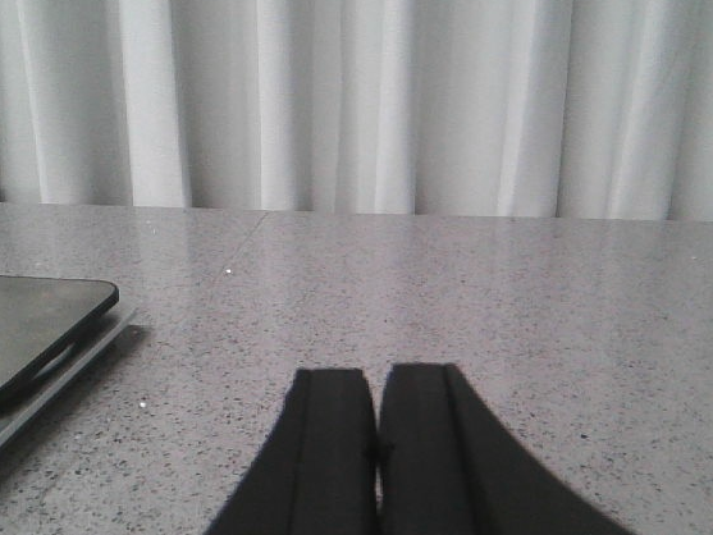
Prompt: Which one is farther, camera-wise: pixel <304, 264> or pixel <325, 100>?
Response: pixel <325, 100>

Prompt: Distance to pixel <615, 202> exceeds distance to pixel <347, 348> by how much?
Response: around 0.306m

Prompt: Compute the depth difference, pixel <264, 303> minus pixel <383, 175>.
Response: around -0.250m

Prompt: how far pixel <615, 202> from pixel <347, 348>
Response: around 0.443m

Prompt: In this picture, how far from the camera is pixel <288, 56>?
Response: around 0.679m

